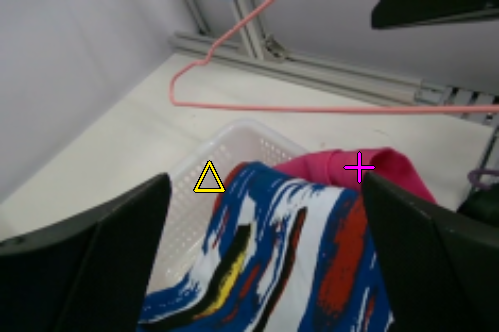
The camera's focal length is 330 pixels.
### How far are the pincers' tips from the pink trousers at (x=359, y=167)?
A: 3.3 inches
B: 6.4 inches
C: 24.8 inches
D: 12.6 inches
B

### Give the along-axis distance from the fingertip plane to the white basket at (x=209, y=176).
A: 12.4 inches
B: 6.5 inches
B

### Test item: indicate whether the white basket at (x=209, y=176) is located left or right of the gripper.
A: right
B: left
B

